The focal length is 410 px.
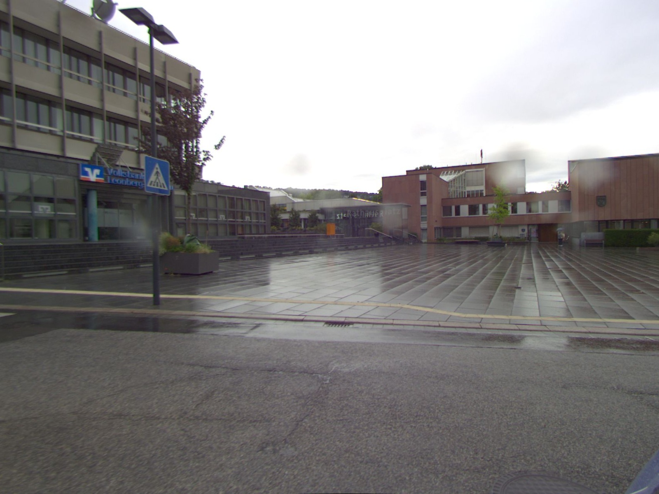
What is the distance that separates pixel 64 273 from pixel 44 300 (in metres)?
4.58

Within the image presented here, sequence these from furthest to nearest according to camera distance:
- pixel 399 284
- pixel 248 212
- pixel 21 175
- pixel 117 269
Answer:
1. pixel 248 212
2. pixel 21 175
3. pixel 117 269
4. pixel 399 284

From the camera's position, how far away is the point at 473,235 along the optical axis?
60893 millimetres

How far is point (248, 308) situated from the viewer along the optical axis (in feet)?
28.5

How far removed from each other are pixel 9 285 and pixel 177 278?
4337 mm

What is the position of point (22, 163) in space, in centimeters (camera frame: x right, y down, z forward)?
(-1388, -363, 1911)

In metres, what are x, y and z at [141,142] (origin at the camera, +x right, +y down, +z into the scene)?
(-6.39, -3.44, 14.18)

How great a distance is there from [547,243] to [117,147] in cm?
5601

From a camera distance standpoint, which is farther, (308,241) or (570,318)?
(308,241)

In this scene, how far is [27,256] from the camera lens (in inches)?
544

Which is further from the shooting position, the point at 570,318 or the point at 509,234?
the point at 509,234

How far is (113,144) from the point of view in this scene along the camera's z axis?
30.0 meters

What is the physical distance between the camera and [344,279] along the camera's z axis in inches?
531

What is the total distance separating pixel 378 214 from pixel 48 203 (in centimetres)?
3639

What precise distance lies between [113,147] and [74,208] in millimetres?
5338

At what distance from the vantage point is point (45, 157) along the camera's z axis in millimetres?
23878

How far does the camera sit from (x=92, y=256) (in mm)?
15776

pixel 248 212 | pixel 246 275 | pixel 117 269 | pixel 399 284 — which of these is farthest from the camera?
pixel 248 212

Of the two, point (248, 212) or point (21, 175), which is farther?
point (248, 212)

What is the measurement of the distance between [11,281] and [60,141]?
15.6 metres

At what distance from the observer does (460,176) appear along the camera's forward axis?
74390 millimetres

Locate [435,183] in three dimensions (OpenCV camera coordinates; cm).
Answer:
(1517, -868, 5768)

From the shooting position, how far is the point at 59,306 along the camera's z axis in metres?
9.02
